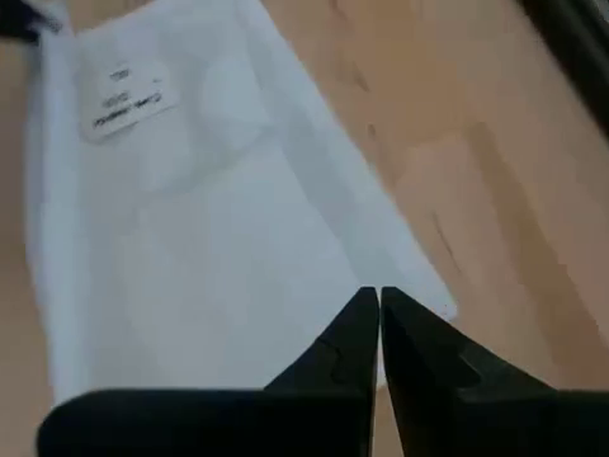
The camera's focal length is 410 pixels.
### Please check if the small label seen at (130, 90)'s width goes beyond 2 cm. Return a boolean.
true

